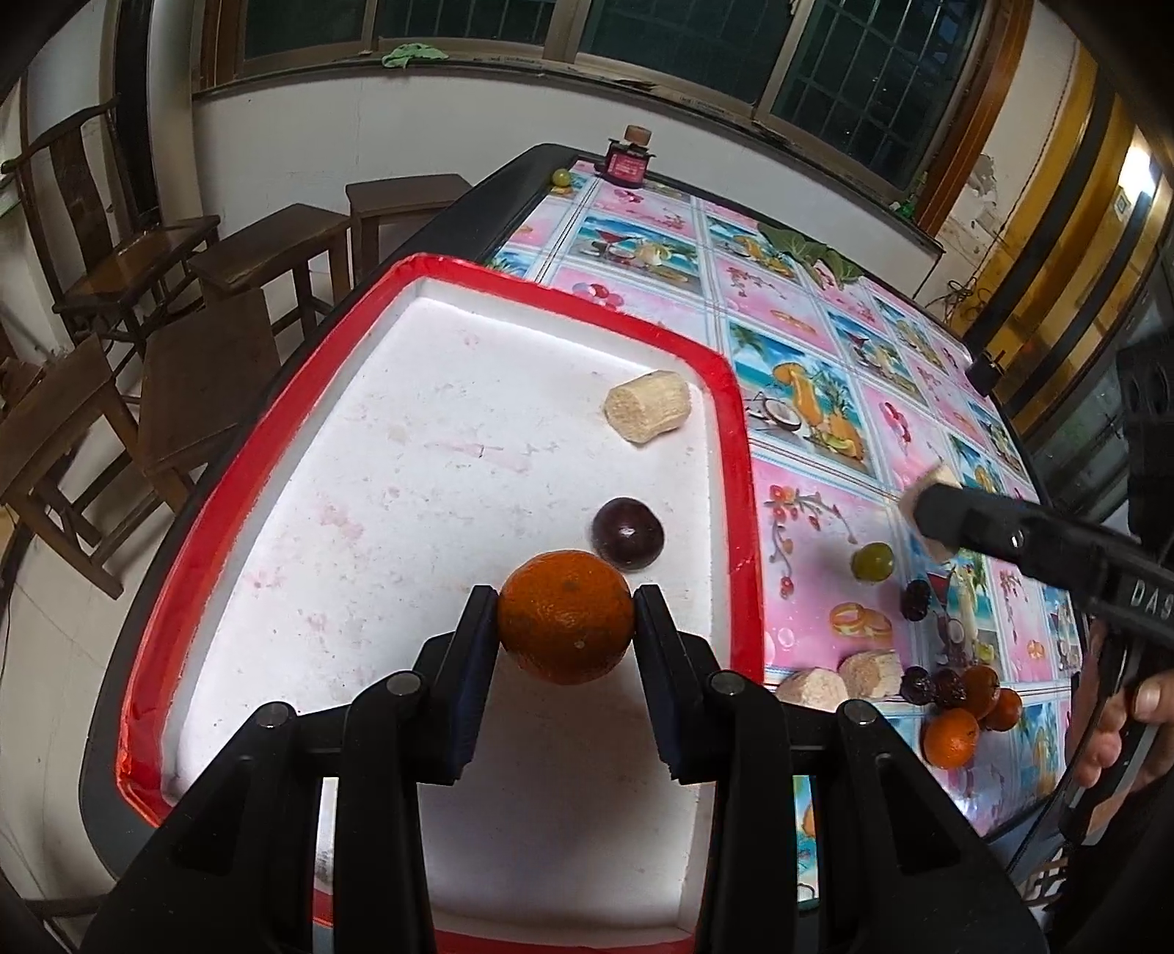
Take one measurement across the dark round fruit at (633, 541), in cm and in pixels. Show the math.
True size ≈ 3.0 cm
Opposite edges: (600, 508), (653, 561)
Size in pixels = sqrt((653 - 600)^2 + (561 - 508)^2) = 75 px
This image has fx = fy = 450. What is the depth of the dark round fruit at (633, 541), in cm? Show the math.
Depth = focal length * true size / size in pixels = 450 * 3.0 / 75 = 18.0 cm
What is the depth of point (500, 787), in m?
0.127
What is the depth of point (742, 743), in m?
0.061
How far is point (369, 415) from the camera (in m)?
0.198
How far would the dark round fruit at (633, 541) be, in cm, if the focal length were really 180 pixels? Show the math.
Depth = focal length * true size / size in pixels = 180 * 3.0 / 75 = 7.2 cm
